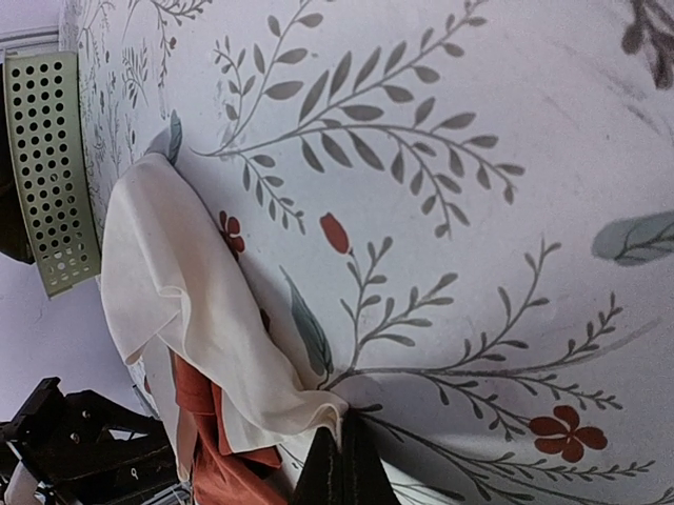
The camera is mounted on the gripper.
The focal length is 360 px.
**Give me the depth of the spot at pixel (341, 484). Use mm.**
Roughly 66 millimetres.

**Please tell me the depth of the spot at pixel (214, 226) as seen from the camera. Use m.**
The spot at pixel (214, 226) sits about 0.113 metres away.

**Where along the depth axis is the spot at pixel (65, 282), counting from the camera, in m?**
It's about 0.341 metres away.

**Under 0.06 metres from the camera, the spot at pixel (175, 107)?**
no

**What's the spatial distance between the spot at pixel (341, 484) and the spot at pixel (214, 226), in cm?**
Roughly 8.5 centimetres.

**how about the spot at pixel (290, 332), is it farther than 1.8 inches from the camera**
yes

